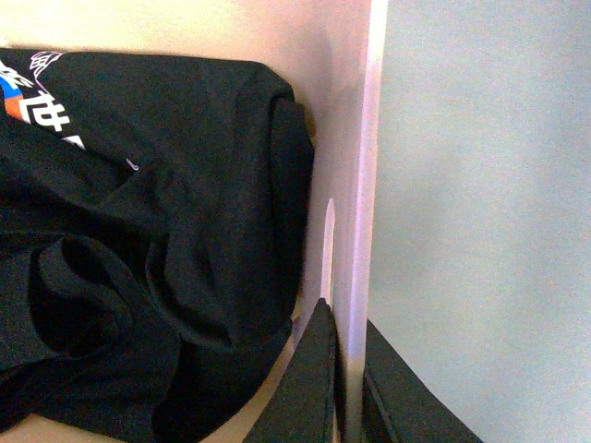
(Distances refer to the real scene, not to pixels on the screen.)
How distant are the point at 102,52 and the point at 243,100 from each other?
102 mm

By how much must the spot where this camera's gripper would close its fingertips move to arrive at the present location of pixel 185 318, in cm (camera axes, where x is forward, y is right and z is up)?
(10.9, -7.1, -3.1)

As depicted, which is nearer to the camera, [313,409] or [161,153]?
[313,409]

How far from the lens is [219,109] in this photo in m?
0.20

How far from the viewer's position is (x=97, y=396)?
0.23m

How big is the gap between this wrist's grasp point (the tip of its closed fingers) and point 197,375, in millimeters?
169

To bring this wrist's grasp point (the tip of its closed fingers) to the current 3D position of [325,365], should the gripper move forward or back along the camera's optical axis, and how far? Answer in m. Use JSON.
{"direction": "back", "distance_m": 0.027}

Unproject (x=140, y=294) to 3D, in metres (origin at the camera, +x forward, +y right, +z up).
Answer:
(0.233, -0.099, -0.044)

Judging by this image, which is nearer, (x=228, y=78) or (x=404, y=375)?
(x=404, y=375)

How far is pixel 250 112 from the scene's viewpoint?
188mm

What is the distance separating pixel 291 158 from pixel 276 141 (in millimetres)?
11

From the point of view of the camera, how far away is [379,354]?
0.249ft

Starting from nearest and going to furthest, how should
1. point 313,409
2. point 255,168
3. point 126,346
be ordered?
point 313,409
point 255,168
point 126,346

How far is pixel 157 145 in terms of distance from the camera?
212 millimetres

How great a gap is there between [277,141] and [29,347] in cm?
18.5

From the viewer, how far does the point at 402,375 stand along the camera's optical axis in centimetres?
7.1

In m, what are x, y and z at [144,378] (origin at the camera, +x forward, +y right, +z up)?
(0.235, -0.097, -0.098)

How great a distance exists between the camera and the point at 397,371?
72 mm

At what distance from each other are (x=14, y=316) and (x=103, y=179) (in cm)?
9.3

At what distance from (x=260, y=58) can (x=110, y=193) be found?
0.12 meters

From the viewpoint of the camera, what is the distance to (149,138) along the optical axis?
21.2 centimetres

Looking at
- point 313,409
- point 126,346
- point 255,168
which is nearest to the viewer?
point 313,409

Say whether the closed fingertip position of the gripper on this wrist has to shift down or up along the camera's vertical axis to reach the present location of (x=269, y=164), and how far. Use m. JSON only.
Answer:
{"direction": "up", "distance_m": 0.052}

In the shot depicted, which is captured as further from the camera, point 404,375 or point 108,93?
point 108,93

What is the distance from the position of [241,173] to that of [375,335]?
0.379 feet

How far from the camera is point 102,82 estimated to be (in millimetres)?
209

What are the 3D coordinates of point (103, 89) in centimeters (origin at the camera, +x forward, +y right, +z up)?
(21.0, -11.0, 7.9)
